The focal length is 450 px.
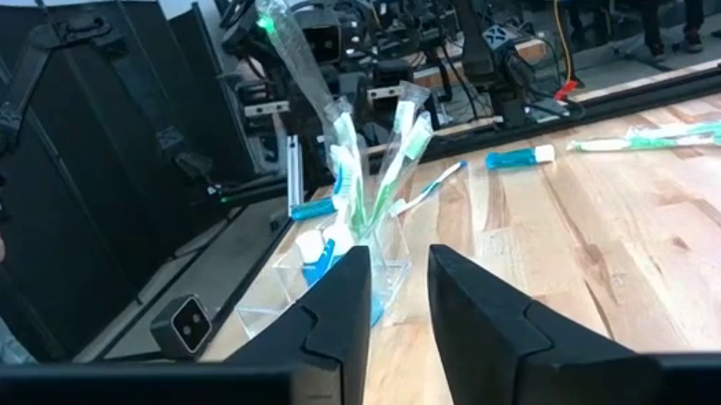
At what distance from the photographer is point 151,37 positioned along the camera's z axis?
3.37 meters

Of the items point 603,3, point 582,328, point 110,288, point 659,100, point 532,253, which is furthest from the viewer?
point 603,3

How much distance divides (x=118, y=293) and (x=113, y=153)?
930 millimetres

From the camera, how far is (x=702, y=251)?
0.35m

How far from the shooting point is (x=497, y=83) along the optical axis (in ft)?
2.30

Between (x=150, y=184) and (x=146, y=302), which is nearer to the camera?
(x=146, y=302)

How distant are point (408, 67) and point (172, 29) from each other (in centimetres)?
363.2

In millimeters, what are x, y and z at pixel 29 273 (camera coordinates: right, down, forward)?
(-1614, 348, 2185)

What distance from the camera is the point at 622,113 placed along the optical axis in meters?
0.69

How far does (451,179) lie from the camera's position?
2.185 ft

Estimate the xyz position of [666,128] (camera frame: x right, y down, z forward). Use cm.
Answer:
(40.9, -9.9, 58.6)

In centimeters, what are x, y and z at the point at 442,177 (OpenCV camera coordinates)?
(12.3, -3.7, 66.9)

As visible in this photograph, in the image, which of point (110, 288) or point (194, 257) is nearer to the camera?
point (110, 288)

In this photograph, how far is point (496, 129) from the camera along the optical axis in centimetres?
74.7

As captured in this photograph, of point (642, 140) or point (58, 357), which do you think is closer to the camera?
point (642, 140)

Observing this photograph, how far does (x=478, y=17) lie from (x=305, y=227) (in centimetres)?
39.9

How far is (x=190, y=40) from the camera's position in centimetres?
361.0

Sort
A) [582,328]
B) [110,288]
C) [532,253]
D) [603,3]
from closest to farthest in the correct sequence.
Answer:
[582,328] → [532,253] → [110,288] → [603,3]

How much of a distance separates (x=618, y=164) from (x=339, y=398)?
583 mm

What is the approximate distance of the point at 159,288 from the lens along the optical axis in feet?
9.21

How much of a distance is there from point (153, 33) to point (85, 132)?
1052 mm

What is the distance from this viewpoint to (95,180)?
8.999 feet

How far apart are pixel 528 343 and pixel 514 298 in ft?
0.05
